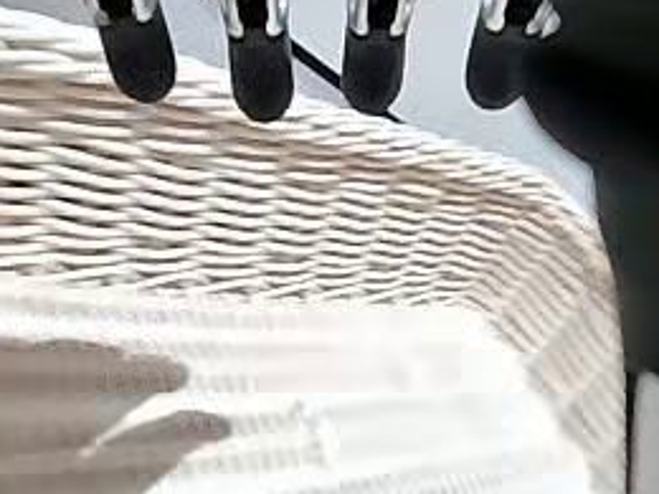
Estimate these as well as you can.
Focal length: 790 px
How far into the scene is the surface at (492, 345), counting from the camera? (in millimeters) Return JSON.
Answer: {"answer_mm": 367}
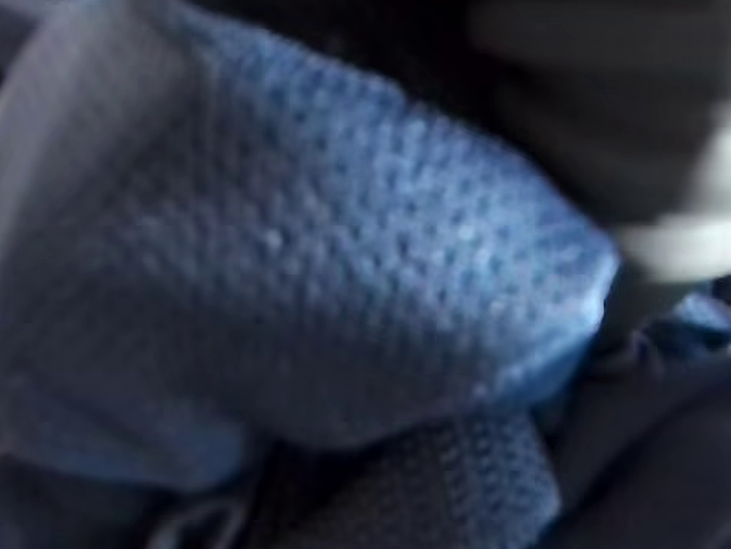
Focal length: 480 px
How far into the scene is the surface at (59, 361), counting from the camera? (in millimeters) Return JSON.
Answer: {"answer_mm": 54}
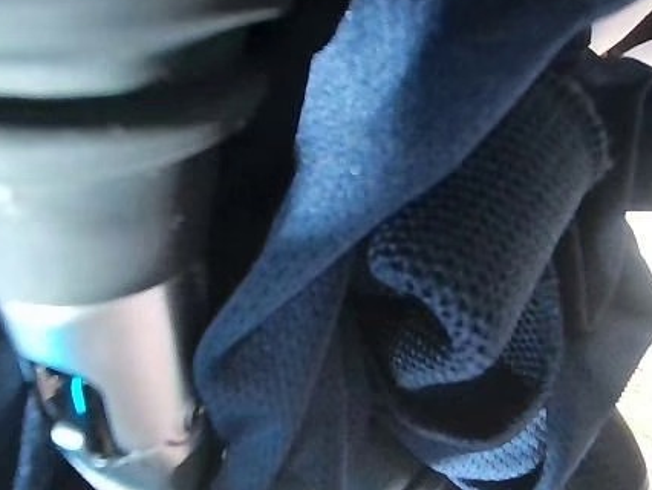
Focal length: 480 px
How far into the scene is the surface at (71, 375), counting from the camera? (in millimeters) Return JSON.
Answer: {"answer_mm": 63}
